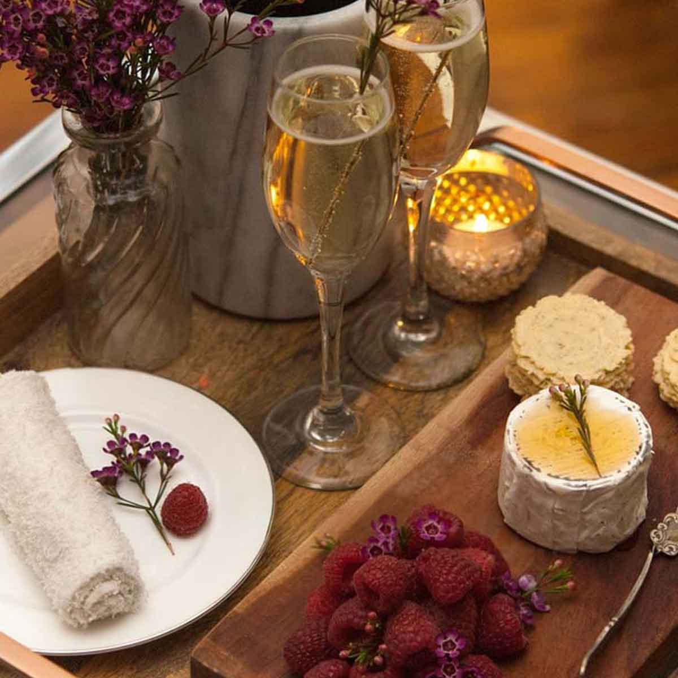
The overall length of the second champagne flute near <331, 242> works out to 19 centimetres.
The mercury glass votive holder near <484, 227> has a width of 8 centimetres.
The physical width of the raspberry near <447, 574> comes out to 2 centimetres.
